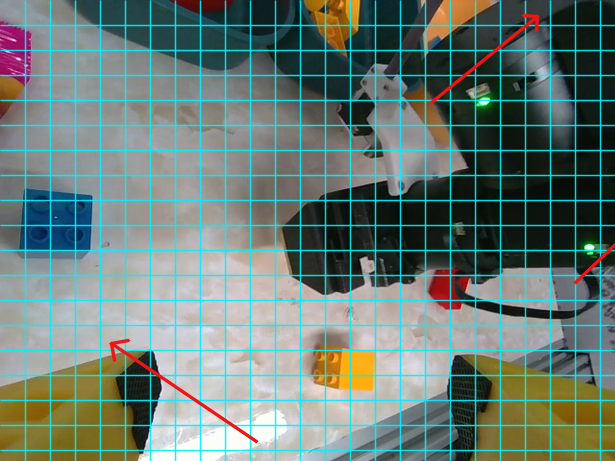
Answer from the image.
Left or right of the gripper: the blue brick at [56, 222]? left
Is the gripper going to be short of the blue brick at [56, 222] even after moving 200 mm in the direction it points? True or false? False.
